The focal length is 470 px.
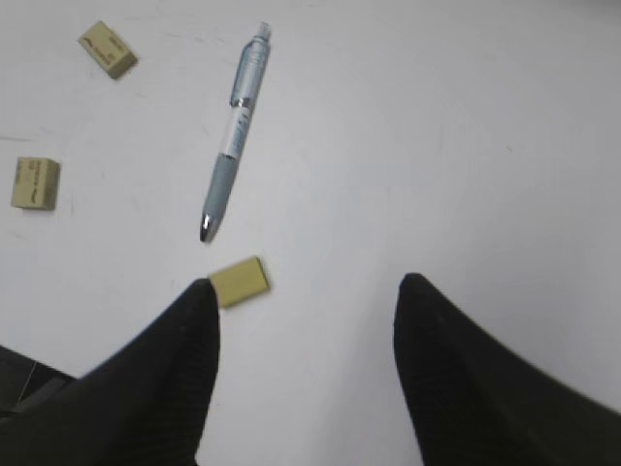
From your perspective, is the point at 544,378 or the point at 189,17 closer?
the point at 544,378

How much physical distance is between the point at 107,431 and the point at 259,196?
0.225 meters

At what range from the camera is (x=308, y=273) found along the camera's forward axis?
0.273 m

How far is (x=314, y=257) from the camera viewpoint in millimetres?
274

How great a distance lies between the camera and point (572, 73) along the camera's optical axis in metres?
0.286

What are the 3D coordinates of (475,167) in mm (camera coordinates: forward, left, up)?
(278, -95, 28)

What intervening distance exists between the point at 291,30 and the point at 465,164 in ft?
0.445

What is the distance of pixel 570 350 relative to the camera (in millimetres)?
257

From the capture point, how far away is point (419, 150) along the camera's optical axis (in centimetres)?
28.2

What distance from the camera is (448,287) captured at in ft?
0.876

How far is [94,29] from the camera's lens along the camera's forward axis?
0.295 meters

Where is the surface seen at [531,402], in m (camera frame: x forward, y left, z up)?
(0.069, -0.032, -0.027)

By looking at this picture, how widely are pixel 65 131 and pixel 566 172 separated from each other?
29.9 centimetres

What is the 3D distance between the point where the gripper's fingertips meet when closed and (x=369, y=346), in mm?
154

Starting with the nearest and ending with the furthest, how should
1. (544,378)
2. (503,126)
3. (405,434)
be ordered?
(544,378) → (405,434) → (503,126)

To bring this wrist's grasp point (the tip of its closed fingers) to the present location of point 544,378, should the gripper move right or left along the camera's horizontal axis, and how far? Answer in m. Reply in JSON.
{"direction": "right", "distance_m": 0.039}

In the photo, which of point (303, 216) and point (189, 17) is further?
point (189, 17)

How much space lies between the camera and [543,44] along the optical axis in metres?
0.290

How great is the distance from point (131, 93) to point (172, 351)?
251mm

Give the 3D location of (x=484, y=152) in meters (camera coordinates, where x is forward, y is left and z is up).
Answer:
(0.279, -0.101, 0.037)

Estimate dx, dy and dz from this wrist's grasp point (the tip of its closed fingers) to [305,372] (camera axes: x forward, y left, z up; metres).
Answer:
(0.144, 0.003, -0.062)

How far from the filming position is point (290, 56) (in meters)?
0.297

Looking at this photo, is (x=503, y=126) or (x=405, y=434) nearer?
(x=405, y=434)

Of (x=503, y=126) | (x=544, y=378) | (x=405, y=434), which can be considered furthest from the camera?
(x=503, y=126)

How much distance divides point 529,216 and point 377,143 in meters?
0.095

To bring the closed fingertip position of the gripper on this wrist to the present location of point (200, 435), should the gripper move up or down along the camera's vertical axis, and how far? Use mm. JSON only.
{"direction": "down", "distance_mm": 24}

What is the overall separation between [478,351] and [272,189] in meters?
0.209
